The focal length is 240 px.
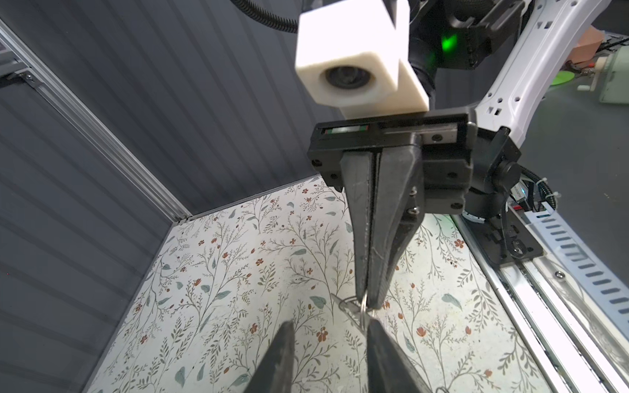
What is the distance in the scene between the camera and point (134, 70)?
22.23 inches

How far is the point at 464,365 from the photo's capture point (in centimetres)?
28.3

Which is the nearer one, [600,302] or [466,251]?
[600,302]

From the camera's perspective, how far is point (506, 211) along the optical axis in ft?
1.24

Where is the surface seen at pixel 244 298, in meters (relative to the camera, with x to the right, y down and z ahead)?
(-0.132, 0.180, 0.478)

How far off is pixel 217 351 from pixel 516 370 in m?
0.42

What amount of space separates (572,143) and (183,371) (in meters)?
0.78

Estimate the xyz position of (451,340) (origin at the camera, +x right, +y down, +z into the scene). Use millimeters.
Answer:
(175, 171, 304)

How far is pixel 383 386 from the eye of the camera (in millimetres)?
66

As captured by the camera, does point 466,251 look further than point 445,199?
Yes

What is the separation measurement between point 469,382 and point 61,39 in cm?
89.1

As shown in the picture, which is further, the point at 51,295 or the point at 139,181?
the point at 139,181

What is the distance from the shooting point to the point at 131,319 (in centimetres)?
55.7

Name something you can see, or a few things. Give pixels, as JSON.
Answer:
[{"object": "thin wire ring", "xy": [363, 310]}]

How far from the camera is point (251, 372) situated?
1.243 feet

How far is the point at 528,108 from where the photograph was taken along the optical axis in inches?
11.57

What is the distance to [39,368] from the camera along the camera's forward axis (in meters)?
0.46

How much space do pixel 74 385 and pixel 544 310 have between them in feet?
2.59
